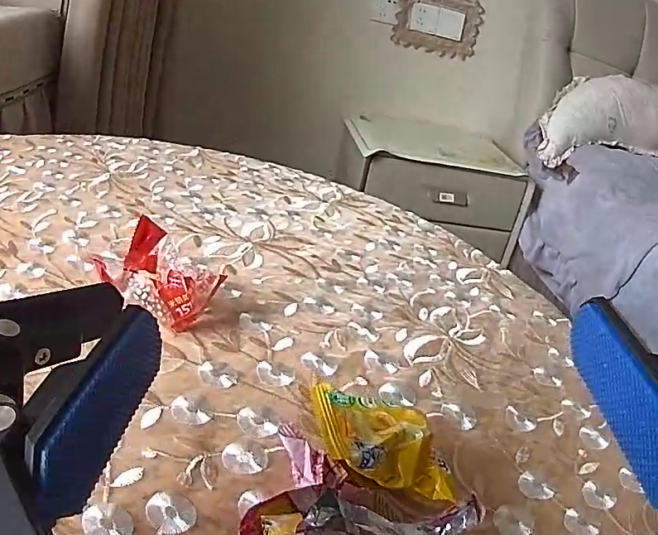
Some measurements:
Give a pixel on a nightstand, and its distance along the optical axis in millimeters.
column 437, row 180, 1239 mm
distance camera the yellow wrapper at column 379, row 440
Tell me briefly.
It's about 216 mm away.
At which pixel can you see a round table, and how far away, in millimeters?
column 367, row 272, 471 mm
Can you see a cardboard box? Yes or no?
no
